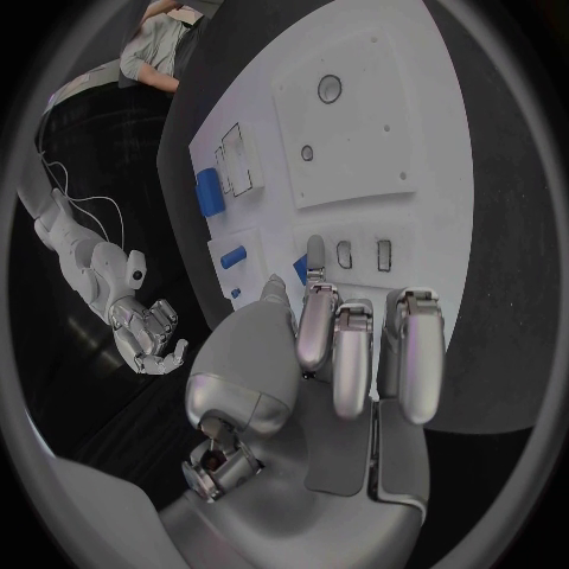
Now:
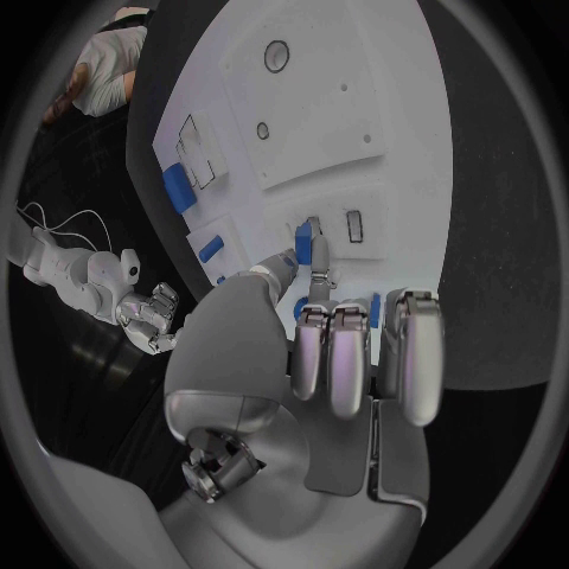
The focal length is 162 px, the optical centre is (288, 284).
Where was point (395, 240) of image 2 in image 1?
[419, 272]
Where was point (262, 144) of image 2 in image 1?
[305, 165]
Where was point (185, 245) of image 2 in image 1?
[204, 252]
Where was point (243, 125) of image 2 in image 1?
[288, 144]
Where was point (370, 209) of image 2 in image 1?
[401, 240]
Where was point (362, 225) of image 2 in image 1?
[391, 255]
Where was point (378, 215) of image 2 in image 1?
[406, 246]
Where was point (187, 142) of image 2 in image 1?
[228, 150]
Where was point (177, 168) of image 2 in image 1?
[211, 173]
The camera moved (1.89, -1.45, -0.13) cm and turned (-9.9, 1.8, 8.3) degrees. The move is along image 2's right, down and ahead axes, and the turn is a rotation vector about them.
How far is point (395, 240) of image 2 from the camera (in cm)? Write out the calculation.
Same point in image 1: (419, 272)
Lens distortion: too large to triangulate
Depth: about 11.3 cm
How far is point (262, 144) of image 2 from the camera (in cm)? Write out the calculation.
Same point in image 1: (305, 165)
Lens distortion: too large to triangulate
Depth: about 11.6 cm
